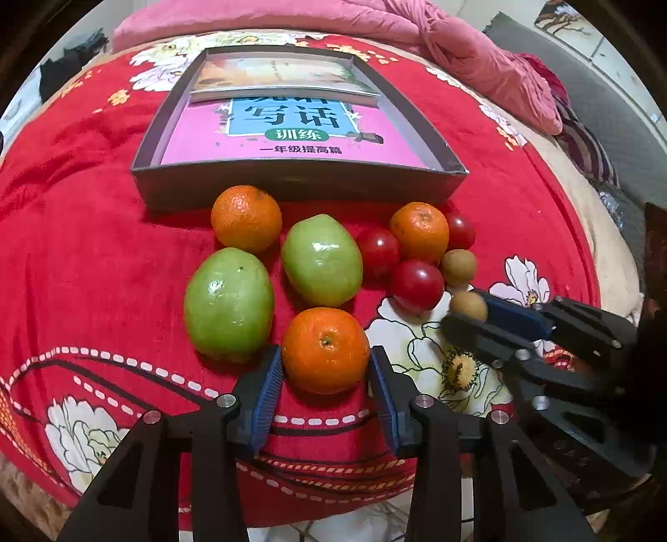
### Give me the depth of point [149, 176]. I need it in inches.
about 4.1 inches

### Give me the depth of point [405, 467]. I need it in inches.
about 4.8 inches

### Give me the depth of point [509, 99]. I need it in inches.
about 18.0 inches

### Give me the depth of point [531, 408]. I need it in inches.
about 2.7 inches

